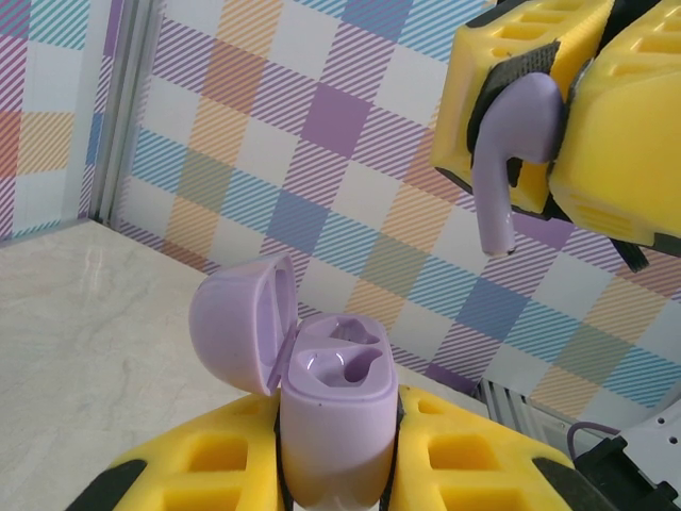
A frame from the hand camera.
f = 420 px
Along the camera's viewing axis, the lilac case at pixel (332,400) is 61 mm out.
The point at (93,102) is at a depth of 642 mm.
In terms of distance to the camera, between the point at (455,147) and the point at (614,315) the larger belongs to the point at (614,315).
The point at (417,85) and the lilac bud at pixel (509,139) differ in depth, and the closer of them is the lilac bud at pixel (509,139).
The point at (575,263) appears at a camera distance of 636 mm.
